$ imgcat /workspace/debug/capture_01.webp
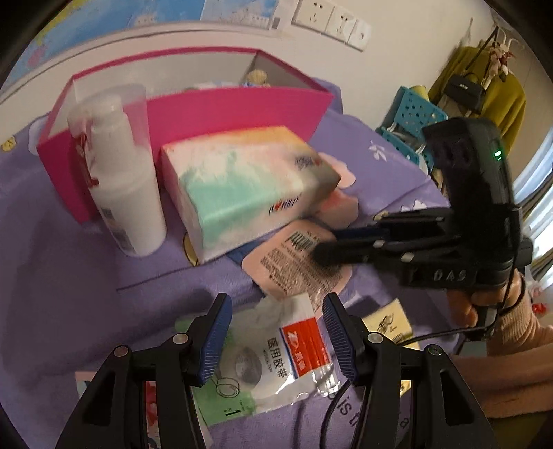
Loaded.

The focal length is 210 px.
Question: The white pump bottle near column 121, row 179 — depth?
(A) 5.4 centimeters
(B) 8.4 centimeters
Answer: B

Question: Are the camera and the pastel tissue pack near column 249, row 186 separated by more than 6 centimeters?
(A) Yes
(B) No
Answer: A

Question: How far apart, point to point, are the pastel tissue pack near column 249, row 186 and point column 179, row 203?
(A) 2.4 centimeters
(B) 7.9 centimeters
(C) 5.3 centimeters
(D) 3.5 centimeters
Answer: C

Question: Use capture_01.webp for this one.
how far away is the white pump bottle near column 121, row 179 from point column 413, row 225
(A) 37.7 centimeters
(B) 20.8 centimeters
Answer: B

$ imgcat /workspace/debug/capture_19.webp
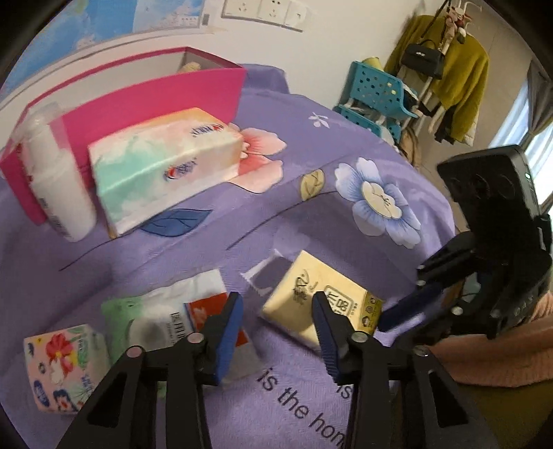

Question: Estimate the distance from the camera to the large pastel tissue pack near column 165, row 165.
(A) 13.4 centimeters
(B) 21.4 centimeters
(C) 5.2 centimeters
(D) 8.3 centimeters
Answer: A

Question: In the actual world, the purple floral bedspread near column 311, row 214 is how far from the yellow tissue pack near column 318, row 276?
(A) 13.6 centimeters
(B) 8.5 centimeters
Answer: B

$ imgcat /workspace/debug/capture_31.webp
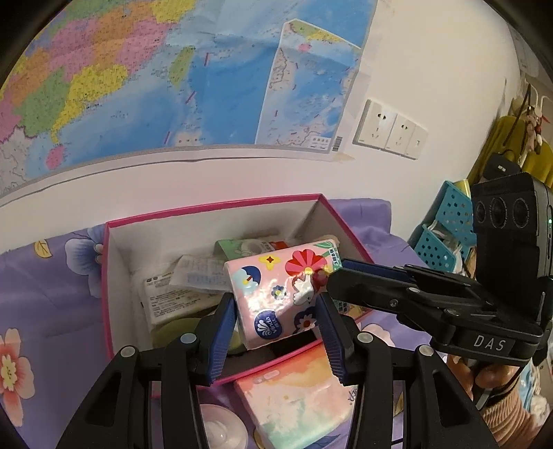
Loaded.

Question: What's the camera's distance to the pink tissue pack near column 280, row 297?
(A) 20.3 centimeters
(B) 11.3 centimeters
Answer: B

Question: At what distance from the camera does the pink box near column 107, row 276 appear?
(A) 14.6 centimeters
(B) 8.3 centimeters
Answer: A

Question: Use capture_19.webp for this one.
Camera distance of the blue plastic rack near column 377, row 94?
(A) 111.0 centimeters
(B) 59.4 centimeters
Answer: B

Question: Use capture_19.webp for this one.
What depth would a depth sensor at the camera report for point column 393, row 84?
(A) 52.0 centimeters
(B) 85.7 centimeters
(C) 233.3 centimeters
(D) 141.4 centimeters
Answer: A

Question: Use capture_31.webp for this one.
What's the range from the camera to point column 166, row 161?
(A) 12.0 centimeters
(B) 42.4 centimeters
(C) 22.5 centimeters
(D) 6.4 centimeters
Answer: C

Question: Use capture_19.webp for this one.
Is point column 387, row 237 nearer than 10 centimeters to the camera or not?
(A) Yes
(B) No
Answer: B

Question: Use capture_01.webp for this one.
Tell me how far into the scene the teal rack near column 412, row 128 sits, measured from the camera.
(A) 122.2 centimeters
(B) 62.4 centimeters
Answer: B

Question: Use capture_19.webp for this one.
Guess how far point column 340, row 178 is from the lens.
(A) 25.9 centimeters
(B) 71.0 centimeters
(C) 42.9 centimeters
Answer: A

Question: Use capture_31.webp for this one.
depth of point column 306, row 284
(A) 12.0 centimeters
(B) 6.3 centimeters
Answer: A

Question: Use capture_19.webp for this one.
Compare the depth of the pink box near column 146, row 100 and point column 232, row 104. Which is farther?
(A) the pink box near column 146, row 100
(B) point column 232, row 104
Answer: B

